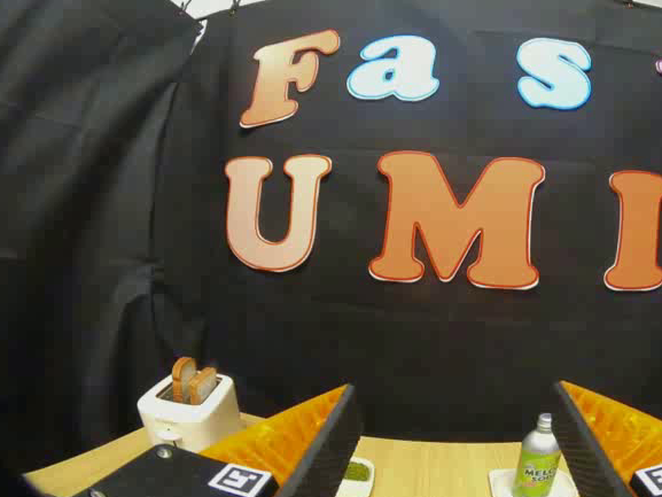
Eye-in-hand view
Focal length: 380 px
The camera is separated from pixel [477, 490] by 46.0 centimetres.
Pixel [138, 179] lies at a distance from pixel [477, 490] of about 116.1 centimetres.
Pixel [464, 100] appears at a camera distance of 75.8 centimetres.
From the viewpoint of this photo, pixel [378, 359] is 80.7 centimetres away.
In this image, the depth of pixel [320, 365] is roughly 85.8 centimetres.
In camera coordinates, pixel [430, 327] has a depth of 76.7 centimetres.
